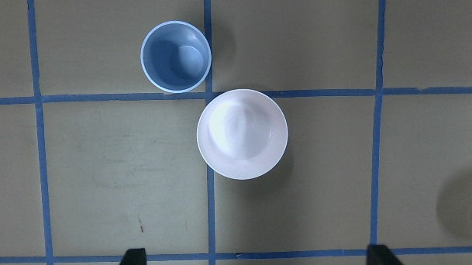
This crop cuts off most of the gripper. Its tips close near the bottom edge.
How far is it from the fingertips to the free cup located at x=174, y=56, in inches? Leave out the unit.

15.1

